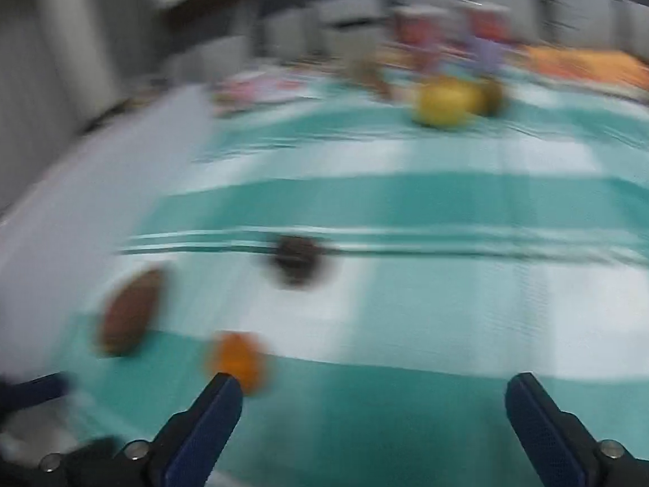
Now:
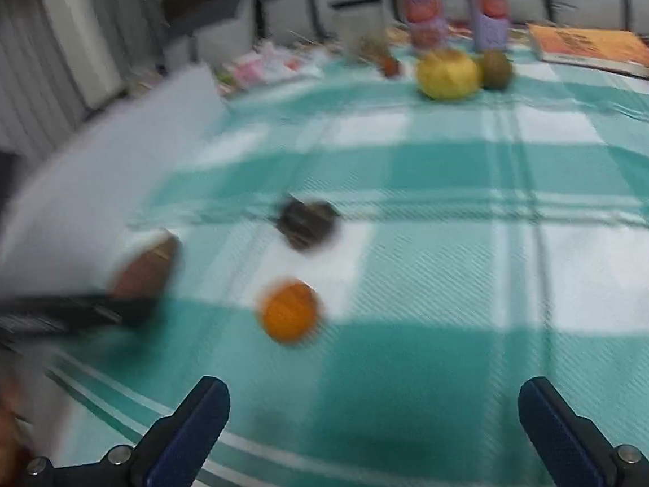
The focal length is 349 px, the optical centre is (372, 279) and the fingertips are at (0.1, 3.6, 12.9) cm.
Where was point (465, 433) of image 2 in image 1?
[454, 479]
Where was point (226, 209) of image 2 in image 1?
[217, 238]
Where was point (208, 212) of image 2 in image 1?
[199, 240]
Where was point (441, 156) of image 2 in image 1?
[437, 188]
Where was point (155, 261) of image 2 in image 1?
[144, 291]
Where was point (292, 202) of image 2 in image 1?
[285, 234]
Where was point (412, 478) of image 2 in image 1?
out of view
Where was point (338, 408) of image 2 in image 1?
[330, 453]
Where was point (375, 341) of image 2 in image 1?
[366, 384]
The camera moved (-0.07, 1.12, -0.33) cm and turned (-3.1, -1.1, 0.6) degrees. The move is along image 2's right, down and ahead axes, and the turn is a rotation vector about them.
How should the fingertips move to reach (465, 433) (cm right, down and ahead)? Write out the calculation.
Match in image 1: (454, 479)
Lens distortion: too large to triangulate
Depth by eye ≈ 12.4 cm
Right of the camera ≈ 3.7 cm
Down from the camera ≈ 6.0 cm
Offset = (right, down, depth) − fingertips = (3.7, 6.0, 12.4) − (0.1, 3.6, 12.9) = (3.6, 2.4, -0.5) cm
Between the fingers? no
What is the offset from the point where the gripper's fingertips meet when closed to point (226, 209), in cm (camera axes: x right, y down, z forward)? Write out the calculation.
Match in image 1: (217, 238)
Lens distortion: too large to triangulate
Depth by eye ≈ 26.8 cm
Right of the camera ≈ -12.2 cm
Down from the camera ≈ -5.8 cm
Offset = (right, down, depth) − fingertips = (-12.2, -5.8, 26.8) − (0.1, 3.6, 12.9) = (-12.3, -9.4, 13.9) cm
Between the fingers? no
